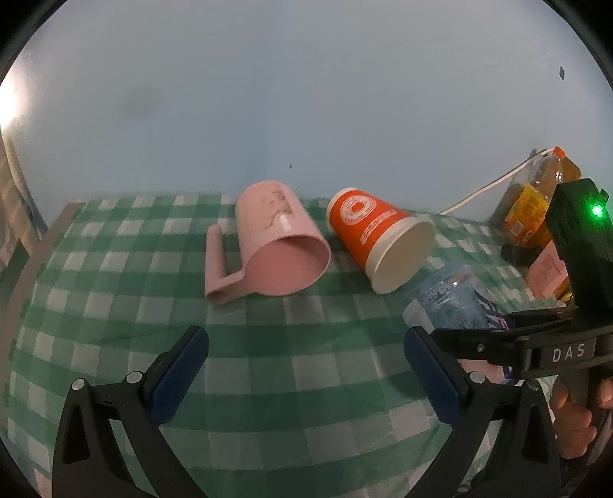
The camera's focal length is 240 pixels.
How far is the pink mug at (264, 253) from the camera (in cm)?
22.3
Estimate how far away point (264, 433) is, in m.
0.13
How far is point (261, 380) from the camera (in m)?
0.15
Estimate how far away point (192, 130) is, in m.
0.23
